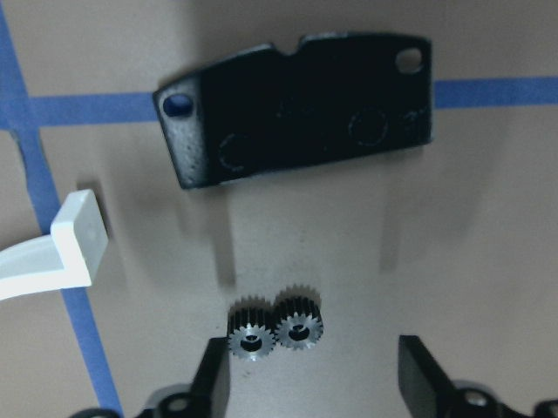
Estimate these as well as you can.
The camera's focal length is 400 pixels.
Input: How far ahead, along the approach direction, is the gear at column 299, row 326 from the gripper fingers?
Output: 17 mm
